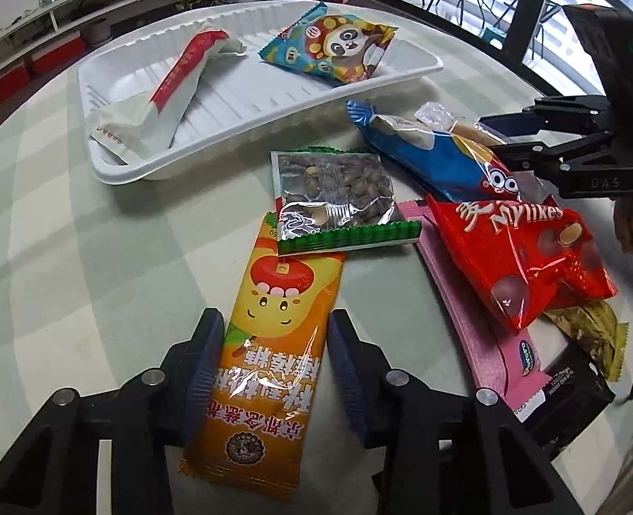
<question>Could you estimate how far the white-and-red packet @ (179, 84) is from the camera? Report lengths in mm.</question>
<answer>169</answer>
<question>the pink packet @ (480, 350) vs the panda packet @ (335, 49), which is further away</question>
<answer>panda packet</answer>
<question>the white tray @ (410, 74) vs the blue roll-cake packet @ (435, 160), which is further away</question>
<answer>white tray</answer>
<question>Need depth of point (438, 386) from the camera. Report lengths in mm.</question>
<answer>127</answer>
